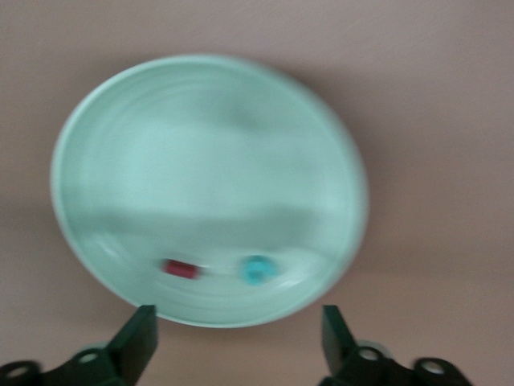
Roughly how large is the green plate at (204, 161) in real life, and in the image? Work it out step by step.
Physical span ≈ 21.4 cm
Edges: (52, 190), (366, 190)
Span in pixels = 366 - 52 = 314 px
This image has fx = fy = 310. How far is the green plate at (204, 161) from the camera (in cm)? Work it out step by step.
Depth = focal length · physical span / span in pixels = 310 · 21.4 / 314 = 21.1 cm
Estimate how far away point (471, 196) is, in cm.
22.4
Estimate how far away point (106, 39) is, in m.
0.18
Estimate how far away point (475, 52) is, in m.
0.18
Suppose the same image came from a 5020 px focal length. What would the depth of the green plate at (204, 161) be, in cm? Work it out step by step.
Depth = focal length · physical span / span in pixels = 5020 · 21.4 / 314 = 342.1 cm
